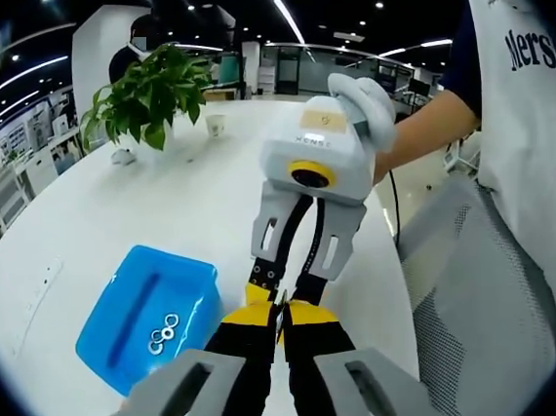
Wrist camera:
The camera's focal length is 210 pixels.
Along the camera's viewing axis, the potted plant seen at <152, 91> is thirty-three centimetres out.
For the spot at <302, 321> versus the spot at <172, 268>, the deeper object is the spot at <172, 268>.
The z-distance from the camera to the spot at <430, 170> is two hundred fifty-eight centimetres.
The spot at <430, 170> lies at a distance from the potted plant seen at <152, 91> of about three hundred fifty-three centimetres.
